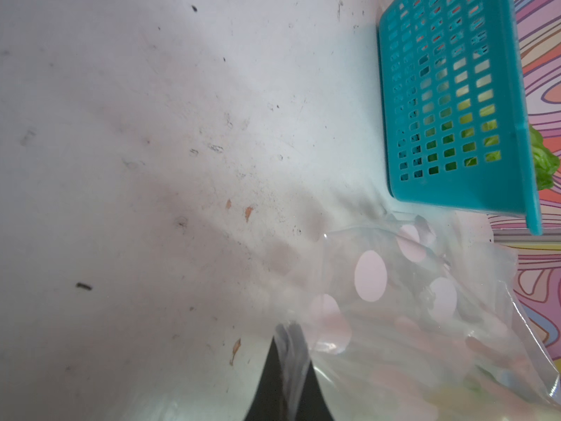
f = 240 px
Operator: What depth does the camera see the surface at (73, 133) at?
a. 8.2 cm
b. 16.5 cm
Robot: a. 8.2 cm
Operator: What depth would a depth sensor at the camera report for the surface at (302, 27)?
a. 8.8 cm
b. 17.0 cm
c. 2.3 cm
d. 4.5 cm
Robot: b. 17.0 cm
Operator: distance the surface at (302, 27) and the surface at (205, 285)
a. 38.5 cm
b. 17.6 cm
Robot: b. 17.6 cm
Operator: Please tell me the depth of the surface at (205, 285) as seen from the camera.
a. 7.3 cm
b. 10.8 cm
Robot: b. 10.8 cm
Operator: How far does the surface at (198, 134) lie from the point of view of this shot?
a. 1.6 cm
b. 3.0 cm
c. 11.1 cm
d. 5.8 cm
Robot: c. 11.1 cm
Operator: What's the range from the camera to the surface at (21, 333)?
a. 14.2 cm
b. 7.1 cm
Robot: b. 7.1 cm
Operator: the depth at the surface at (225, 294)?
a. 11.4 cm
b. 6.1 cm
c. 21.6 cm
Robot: a. 11.4 cm
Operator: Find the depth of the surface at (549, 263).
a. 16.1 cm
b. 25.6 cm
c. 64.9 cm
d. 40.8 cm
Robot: c. 64.9 cm
